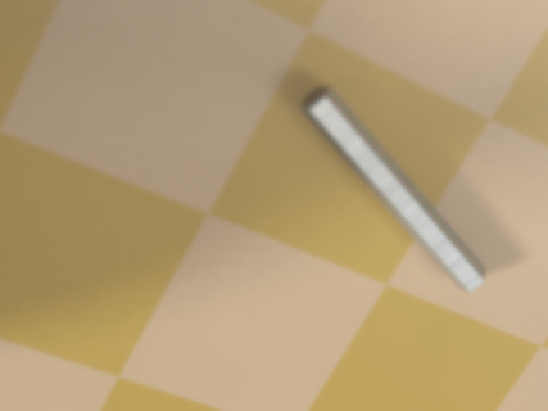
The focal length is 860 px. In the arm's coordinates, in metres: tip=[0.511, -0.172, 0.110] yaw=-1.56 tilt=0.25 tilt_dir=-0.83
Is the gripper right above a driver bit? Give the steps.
Driver bit: pixel (393, 186)
Spot straight below the gripper: (245, 154)
Gap right in the image ≈ 0.020 m
Gap up in the image ≈ -0.004 m
Image right, in the arm's axes = (cos(yaw), sin(yaw)) = (cos(-1.56), sin(-1.56)) = (0.011, -1.000)
Image up, in the arm's axes = (-sin(yaw), cos(yaw)) = (1.000, 0.011)
Move = gap right · image right + gap up · image up = 0.020 · (0.011, -1.000) + (-0.004) · (1.000, 0.011) = (-0.004, -0.020) m
Goal = tip + move = (0.511, -0.172) + (-0.004, -0.020) = (0.507, -0.192) m
Distance to move = √((-0.004)² + (-0.020)²) = 0.02040 m
Lined up (within 0.02 m)? 0.02040 ≥ 0.02, so no
